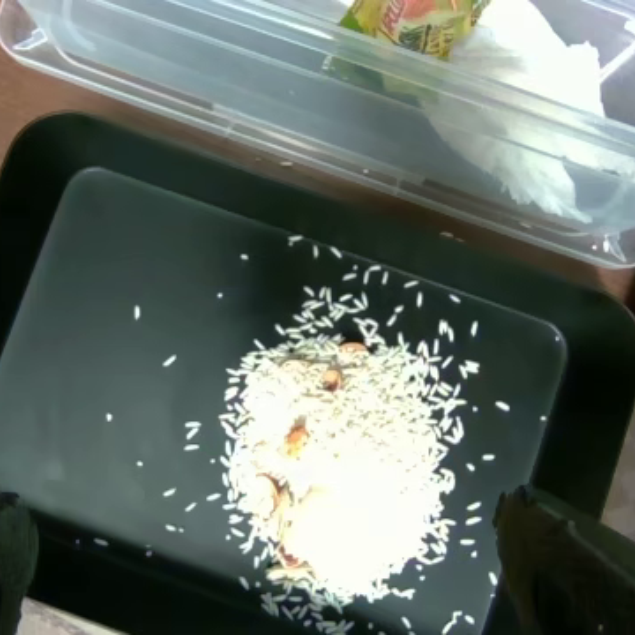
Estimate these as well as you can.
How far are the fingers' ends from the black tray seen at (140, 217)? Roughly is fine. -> That's about 20 cm.
